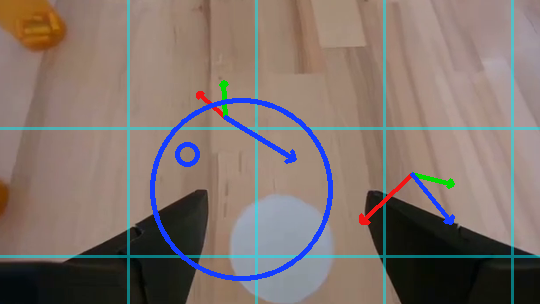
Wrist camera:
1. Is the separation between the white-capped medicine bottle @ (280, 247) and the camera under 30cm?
yep
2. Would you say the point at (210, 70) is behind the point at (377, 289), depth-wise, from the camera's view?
yep
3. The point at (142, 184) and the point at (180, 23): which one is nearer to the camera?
the point at (142, 184)
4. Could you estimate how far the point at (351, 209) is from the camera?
19.5cm
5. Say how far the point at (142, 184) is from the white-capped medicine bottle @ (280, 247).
11.9cm
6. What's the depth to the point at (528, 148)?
21.9cm
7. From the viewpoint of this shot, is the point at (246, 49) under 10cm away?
nope
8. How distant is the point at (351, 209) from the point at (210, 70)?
15.1cm
